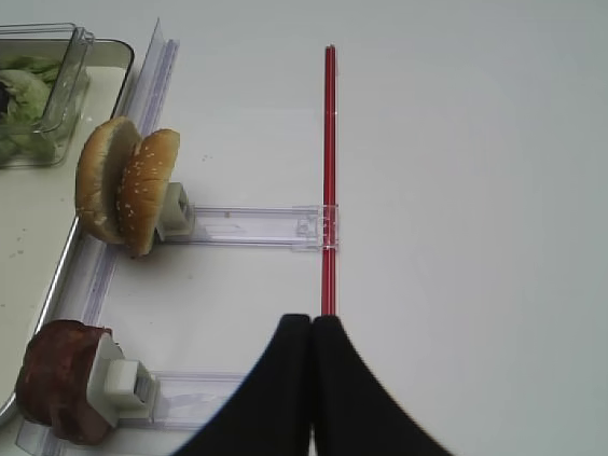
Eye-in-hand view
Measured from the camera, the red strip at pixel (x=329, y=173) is 17.4 inches away.
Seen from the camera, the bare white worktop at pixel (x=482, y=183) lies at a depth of 17.1 inches.
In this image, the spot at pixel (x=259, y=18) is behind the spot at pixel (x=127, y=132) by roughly 8.1 inches.
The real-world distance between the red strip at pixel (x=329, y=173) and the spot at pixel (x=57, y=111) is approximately 9.0 inches.
